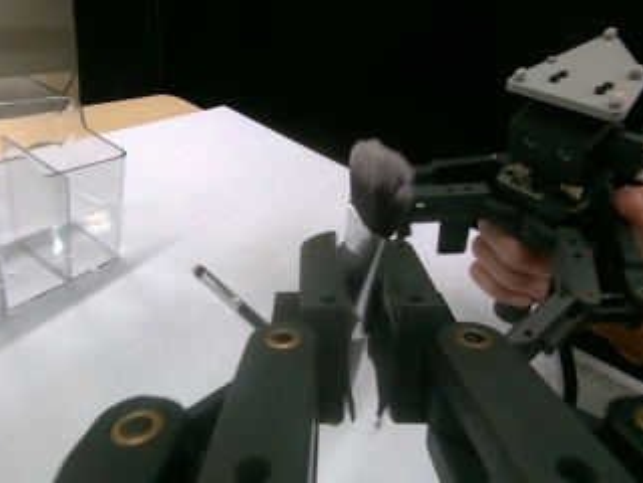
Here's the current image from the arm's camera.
Which of the spot at pixel column 256, row 206 and the spot at pixel column 537, row 170 is at the front, depth-wise?

The spot at pixel column 537, row 170

Verify: the spot at pixel column 581, row 157 has smaller depth from the camera than the spot at pixel column 31, row 254.

Yes

Which is closer: the spot at pixel column 288, row 224, the spot at pixel column 595, row 222?

The spot at pixel column 595, row 222

the spot at pixel column 37, row 310 further than 46 centimetres from cam

No

